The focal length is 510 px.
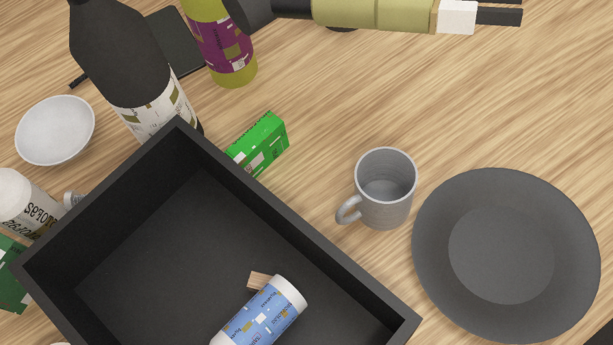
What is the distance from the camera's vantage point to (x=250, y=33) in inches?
23.04

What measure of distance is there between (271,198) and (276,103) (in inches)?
9.45

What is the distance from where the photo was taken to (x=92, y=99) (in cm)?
81.8

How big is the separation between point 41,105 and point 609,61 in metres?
0.86

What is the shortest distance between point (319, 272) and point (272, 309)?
0.11 meters

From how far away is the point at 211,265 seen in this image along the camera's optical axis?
68.0 cm

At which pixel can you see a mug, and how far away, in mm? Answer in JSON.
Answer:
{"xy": [382, 184], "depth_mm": 707}

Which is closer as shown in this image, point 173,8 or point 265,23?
point 265,23

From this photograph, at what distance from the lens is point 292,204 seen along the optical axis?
0.71 m

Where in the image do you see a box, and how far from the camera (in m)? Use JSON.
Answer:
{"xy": [260, 144], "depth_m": 0.679}

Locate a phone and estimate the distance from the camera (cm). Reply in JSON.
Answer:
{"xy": [176, 41], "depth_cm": 84.4}

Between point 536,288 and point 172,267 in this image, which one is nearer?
point 536,288

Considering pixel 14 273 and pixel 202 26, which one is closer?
pixel 14 273

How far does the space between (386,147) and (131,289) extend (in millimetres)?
379

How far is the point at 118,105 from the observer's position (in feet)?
2.00

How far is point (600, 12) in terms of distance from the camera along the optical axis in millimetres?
804

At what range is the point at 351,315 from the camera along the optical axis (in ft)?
2.09

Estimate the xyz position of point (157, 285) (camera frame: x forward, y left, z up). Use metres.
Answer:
(0.674, 0.196, -0.148)

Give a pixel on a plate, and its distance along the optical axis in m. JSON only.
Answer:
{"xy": [505, 256], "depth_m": 0.649}

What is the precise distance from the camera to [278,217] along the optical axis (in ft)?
1.98

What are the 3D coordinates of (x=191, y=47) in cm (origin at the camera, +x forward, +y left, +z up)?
(83.5, 18.6, 20.3)
